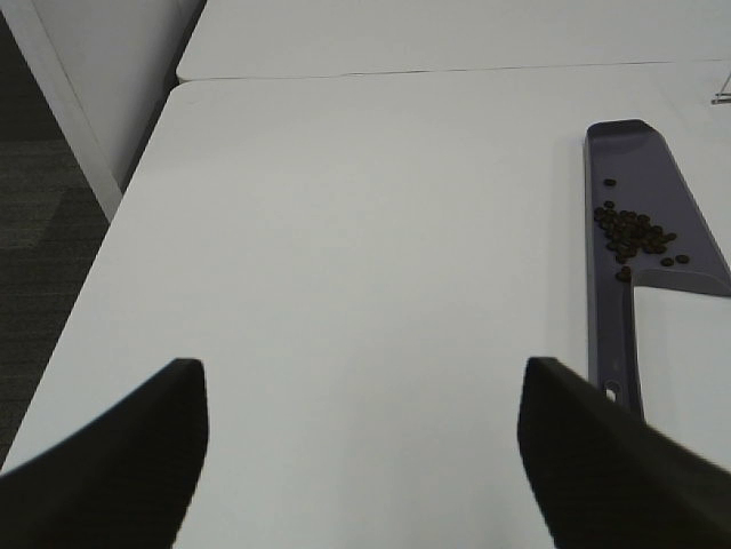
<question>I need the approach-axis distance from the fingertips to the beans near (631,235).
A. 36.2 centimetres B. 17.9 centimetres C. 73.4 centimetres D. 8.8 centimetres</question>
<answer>A. 36.2 centimetres</answer>
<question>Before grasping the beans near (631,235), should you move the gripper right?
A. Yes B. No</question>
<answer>A. Yes</answer>
